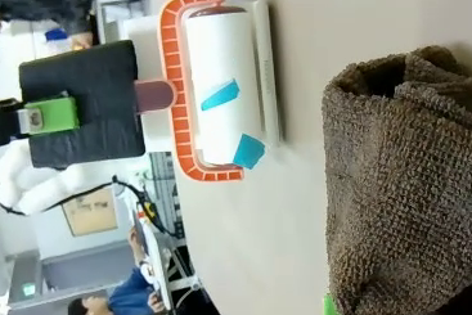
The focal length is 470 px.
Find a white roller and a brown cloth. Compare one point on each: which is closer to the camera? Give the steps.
White roller: at (219, 40), depth ≈ 29.0 cm
Brown cloth: at (434, 194), depth ≈ 10.9 cm
Comparison: 10.9 < 29.0
Closer: brown cloth
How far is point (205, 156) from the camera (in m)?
0.321
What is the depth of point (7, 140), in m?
0.289
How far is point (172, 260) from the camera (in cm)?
234.5
